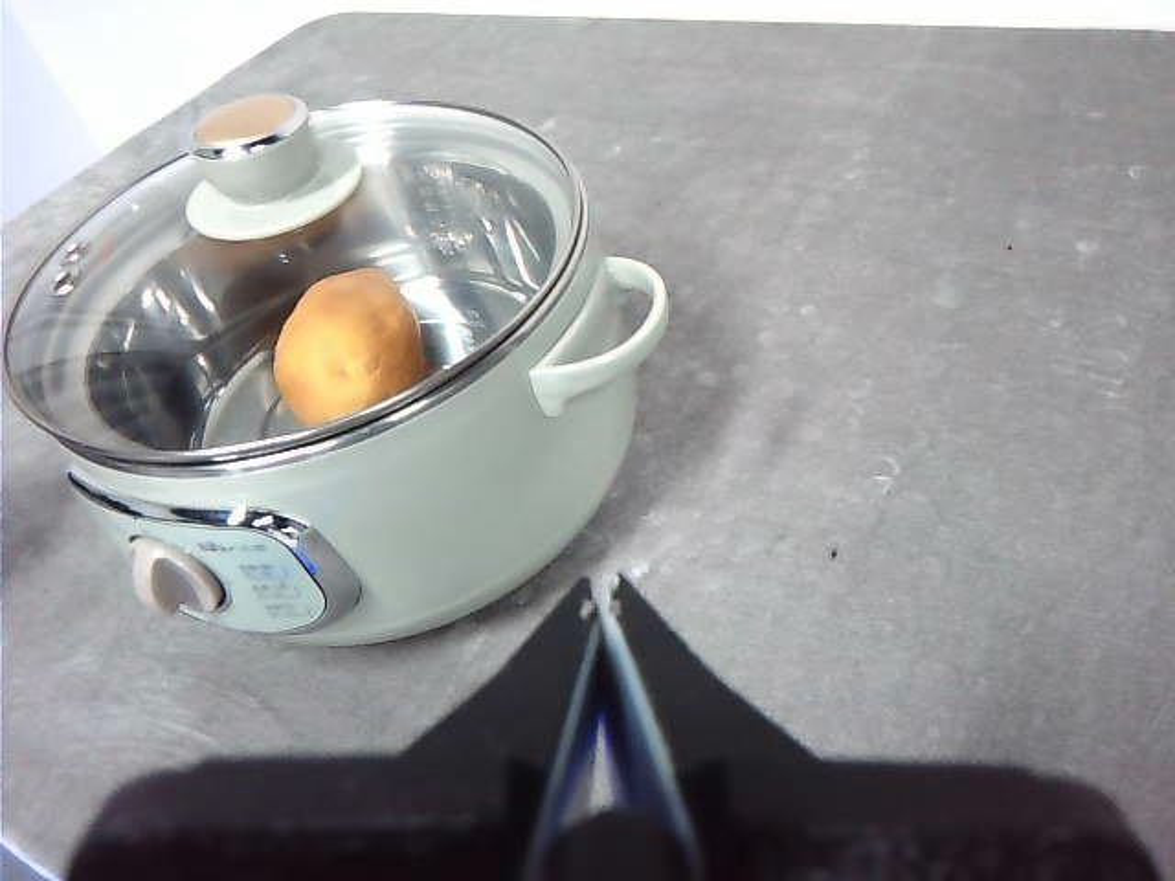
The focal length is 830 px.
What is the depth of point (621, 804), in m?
0.111
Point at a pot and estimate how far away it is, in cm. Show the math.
Position in the image: (373, 524)
Opposite edges: (124, 543), (577, 180)
Span in the image = √((577 − 124)² + (543 − 180)²) = 580 px
Actual span ≈ 22.7 cm
Depth = focal length × actual span / span in the image = 830 × 22.7 / 580 = 32.5 cm
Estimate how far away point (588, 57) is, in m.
0.768
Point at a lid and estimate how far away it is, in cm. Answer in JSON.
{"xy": [144, 325], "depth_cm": 39.1}
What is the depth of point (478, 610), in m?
0.382
